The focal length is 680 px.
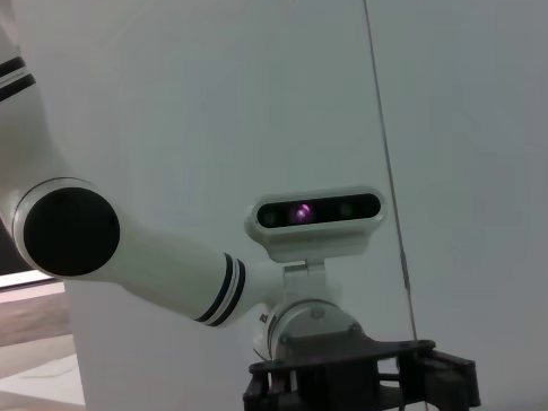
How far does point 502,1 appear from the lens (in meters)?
0.72

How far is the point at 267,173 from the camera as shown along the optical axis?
0.76 metres

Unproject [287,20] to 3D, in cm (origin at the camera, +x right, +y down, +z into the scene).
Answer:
(1.5, -20.0, 73.8)

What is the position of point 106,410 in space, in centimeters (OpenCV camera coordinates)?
(-19.2, 23.7, 81.7)

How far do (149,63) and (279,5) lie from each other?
0.509 feet

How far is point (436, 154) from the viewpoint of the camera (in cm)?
74.9

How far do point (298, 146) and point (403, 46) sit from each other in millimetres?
158

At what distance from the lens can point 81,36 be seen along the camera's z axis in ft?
2.47

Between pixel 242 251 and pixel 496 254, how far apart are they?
287mm

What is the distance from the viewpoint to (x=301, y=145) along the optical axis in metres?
0.76

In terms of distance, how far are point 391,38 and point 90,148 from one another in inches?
13.87

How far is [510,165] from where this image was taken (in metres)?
0.74

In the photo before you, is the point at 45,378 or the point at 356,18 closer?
the point at 356,18

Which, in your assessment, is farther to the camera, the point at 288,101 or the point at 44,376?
the point at 44,376

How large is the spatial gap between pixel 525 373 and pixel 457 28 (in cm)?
39.9

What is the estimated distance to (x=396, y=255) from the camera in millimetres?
774

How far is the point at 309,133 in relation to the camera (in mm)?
753

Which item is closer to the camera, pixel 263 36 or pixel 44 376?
pixel 263 36

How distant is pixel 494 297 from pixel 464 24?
308 mm

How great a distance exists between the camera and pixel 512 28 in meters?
0.72

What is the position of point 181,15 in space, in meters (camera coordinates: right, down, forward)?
(-0.100, -0.206, 0.745)
